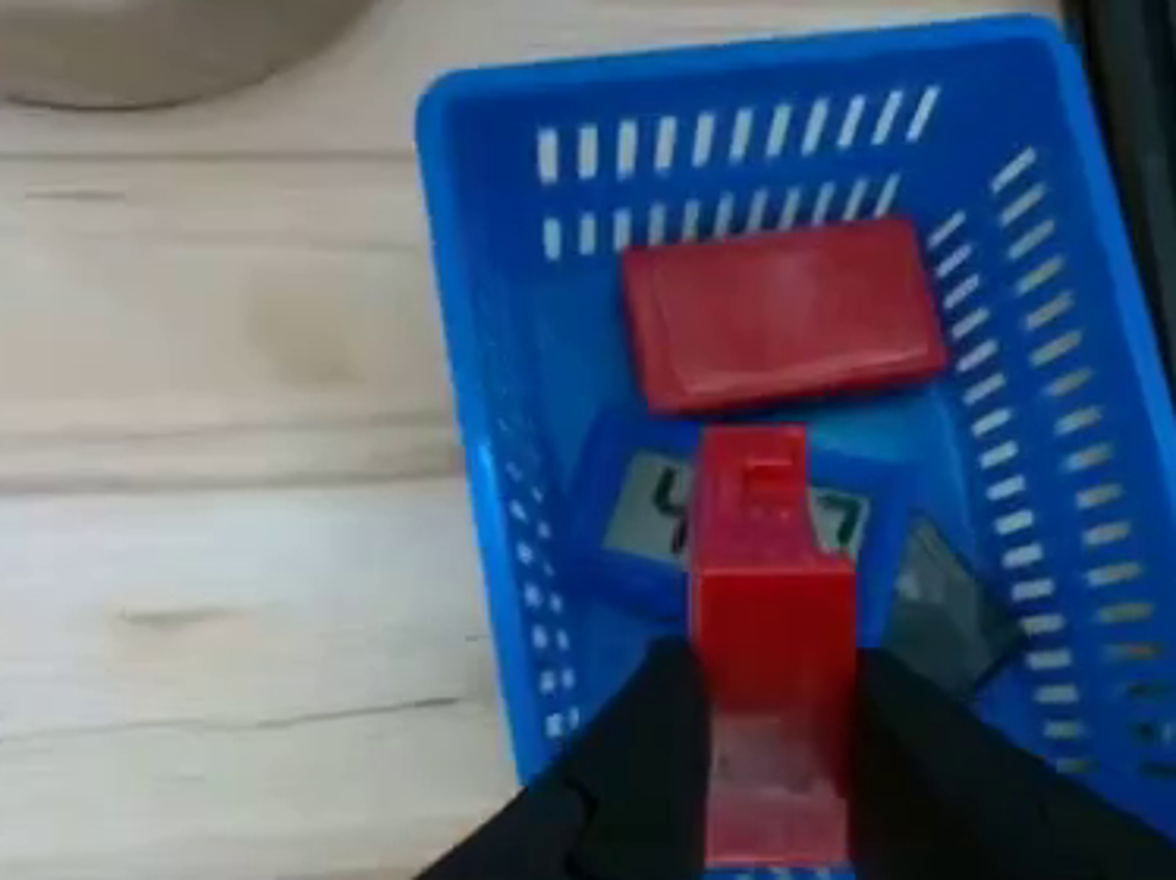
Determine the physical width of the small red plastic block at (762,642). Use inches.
about 0.6 inches
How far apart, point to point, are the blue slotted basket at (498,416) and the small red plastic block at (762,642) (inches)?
about 3.5 inches
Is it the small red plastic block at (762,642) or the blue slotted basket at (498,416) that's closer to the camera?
the small red plastic block
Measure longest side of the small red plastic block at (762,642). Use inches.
about 1.8 inches
